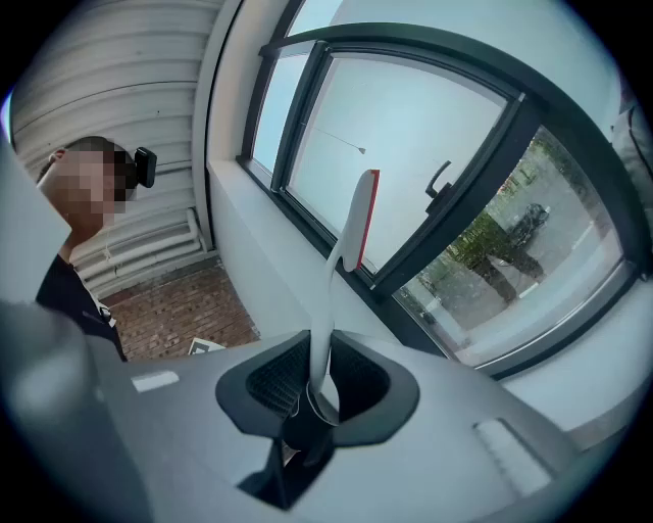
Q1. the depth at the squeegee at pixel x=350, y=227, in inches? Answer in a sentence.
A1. The depth of the squeegee at pixel x=350, y=227 is 4.7 in.

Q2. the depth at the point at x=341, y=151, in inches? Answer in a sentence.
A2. The depth of the point at x=341, y=151 is 24.7 in.

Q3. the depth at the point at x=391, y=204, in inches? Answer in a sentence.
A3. The depth of the point at x=391, y=204 is 22.2 in.

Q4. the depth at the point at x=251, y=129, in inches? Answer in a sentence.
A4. The depth of the point at x=251, y=129 is 38.2 in.

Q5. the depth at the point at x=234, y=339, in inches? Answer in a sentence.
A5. The depth of the point at x=234, y=339 is 45.1 in.

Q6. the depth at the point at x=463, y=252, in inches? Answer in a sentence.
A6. The depth of the point at x=463, y=252 is 17.6 in.

